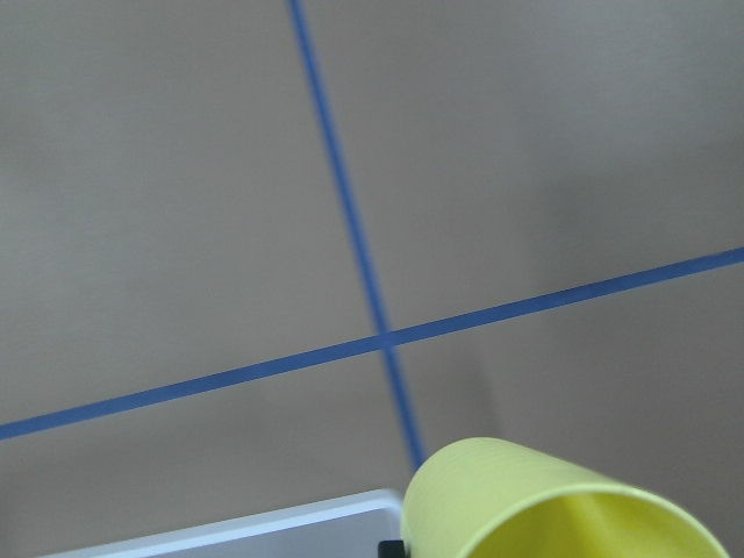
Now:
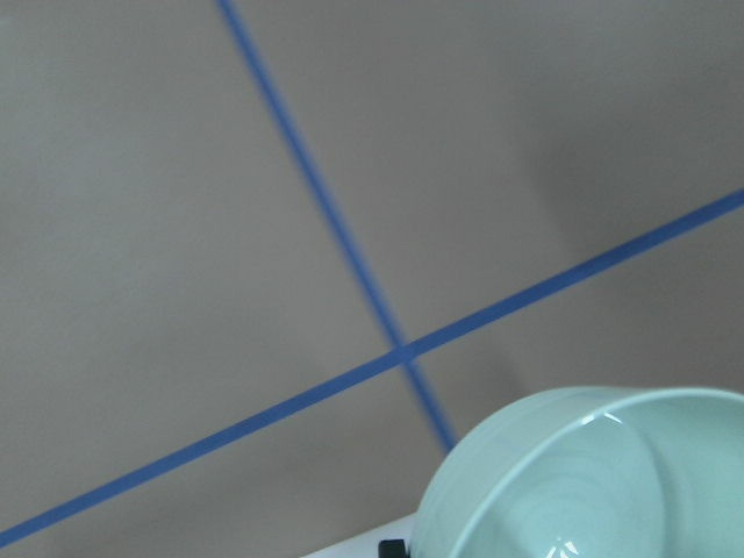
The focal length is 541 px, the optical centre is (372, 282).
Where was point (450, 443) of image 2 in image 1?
[412, 433]
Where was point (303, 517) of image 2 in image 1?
[256, 478]
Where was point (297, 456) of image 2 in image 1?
[263, 417]
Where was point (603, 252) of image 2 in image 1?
[585, 286]
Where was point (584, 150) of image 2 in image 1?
[584, 194]
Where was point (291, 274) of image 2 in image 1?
[297, 247]
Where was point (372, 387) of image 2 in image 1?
[350, 366]
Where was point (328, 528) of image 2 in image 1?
[278, 493]
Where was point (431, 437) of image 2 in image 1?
[396, 424]
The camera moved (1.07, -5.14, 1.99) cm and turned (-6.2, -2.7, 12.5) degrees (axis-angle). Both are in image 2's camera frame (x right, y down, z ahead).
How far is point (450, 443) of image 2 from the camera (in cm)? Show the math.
In image 1: (412, 433)
Lens distortion: small
With the camera's turn undone = (412, 433) rotated by (6.2, 2.7, -12.5) degrees = (461, 358)
Parallax in y = 358 − 443 = -85 px
Pixels from centre = 358 − 282 = 76 px
Depth = (focal length × move down − pixels from centre × move ahead) / parallax = (541 × (-5.14) − 76 × 1.99) / (-85) = (-2780.74 − 151.24) / (-85) = -2931.98 / (-85) = 34.5 cm
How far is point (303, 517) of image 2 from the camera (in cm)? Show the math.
In image 1: (256, 478)
Lens distortion: small
With the camera's turn undone = (256, 478) rotated by (6.2, 2.7, -12.5) degrees = (323, 430)
Parallax in y = 430 − 517 = -87 px
Pixels from centre = 430 − 282 = 148 px
Depth = (focal length × move down − pixels from centre × move ahead) / parallax = (541 × (-5.14) − 148 × 1.99) / (-87) = (-2780.74 − 294.52) / (-87) = -3075.26 / (-87) = 35.3 cm
